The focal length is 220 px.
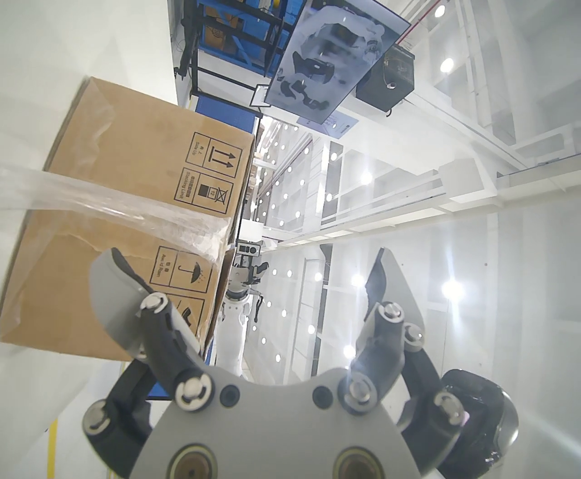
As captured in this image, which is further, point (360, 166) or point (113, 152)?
point (360, 166)

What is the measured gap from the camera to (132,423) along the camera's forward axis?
6.6 centimetres

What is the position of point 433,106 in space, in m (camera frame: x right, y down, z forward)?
(2.466, -2.169, 3.266)

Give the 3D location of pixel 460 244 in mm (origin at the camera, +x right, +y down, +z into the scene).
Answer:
(3487, 24, 3992)

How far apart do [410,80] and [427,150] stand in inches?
52.88

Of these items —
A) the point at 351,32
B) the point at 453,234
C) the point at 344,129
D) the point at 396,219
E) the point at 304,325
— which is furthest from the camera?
the point at 304,325

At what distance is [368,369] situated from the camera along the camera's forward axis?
0.067 meters

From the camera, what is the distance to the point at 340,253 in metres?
5.873

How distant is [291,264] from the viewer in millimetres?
6791

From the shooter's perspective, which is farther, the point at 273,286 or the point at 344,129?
the point at 273,286

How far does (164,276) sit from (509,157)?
19.064 feet

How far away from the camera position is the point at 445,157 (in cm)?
380.1

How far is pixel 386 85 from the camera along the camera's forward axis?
288.1 centimetres

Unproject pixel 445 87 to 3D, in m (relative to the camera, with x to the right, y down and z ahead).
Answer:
(2.944, -2.734, 3.562)

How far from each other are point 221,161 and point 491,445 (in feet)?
2.341

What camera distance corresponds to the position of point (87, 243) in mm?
167

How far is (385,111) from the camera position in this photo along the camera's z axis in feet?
10.839

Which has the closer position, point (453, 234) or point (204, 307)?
point (204, 307)

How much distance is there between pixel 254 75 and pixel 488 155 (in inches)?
169.49

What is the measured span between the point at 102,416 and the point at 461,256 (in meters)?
5.234

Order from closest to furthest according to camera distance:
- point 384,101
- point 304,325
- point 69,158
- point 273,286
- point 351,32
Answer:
point 69,158, point 351,32, point 384,101, point 304,325, point 273,286

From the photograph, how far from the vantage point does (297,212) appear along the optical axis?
6.329 m

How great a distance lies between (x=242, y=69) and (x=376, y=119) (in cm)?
211.0
